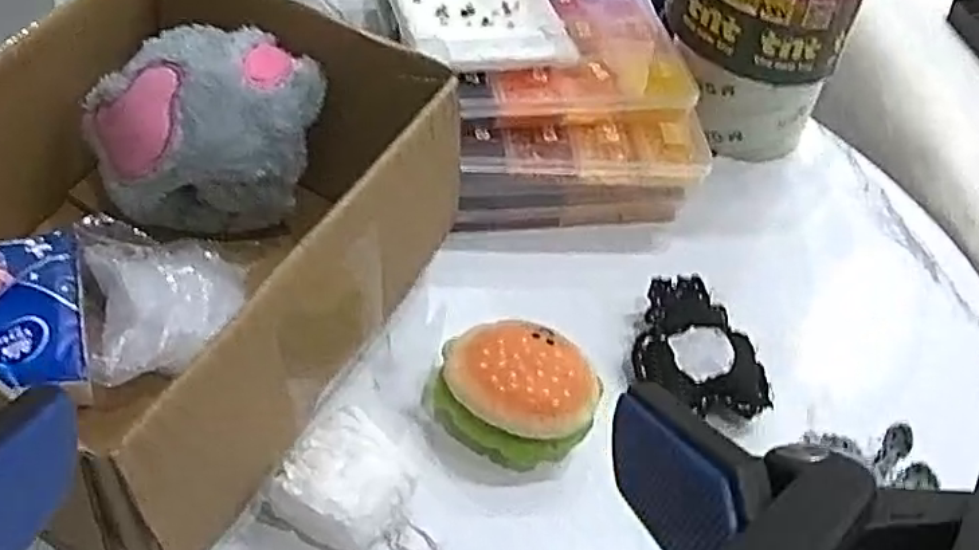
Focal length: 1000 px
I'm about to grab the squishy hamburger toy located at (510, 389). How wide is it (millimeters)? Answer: Roughly 60 mm.
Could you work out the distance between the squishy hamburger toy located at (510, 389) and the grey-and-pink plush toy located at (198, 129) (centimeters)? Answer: Roughly 14.9 cm.
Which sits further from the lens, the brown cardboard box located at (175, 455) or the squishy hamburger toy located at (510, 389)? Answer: The squishy hamburger toy.
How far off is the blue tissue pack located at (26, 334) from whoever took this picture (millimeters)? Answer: Roughly 353 mm.
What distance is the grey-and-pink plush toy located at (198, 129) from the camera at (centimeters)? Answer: Roughly 36.9 cm.
